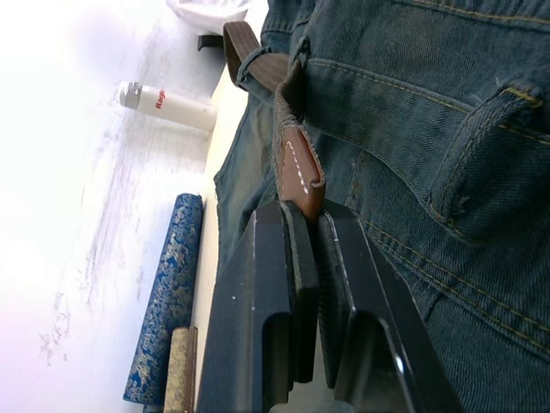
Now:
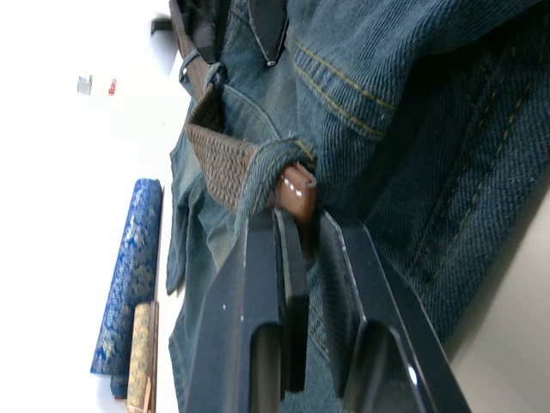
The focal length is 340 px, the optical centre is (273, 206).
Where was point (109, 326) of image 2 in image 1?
[145, 350]
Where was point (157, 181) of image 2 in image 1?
[199, 197]
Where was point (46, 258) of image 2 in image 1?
[85, 273]
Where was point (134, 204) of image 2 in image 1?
[175, 221]
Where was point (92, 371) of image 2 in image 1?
[125, 398]
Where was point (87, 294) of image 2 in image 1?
[123, 314]
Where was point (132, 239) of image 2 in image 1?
[172, 258]
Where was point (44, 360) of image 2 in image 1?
[77, 381]
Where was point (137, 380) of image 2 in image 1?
[174, 412]
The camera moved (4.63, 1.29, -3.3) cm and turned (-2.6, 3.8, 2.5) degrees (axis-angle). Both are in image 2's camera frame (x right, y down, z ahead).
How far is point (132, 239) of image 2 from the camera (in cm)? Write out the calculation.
In image 1: (172, 258)
Lens distortion: small
With the camera's turn undone = (172, 258) rotated by (2.6, -3.8, -2.5) degrees = (150, 248)
Parallax in x = 150 - 132 = 18 px
Pixels from centre = 150 - 273 = -123 px
Depth = (focal length * move right - pixels from centre * move ahead) / parallax = (340 * 4.63 - (-123) * (-3.3)) / 18 = (1574.2 - 405.9) / 18 = 1168.3 / 18 = 64.9 cm
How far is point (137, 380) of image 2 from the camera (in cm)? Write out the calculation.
In image 1: (174, 412)
Lens distortion: small
With the camera's turn undone = (174, 412) rotated by (2.6, -3.8, -2.5) degrees = (161, 400)
Parallax in x = 161 - 137 = 24 px
Pixels from centre = 161 - 273 = -112 px
Depth = (focal length * move right - pixels from centre * move ahead) / parallax = (340 * 4.63 - (-112) * (-3.3)) / 24 = (1574.2 - 369.6) / 24 = 1204.6 / 24 = 50.2 cm
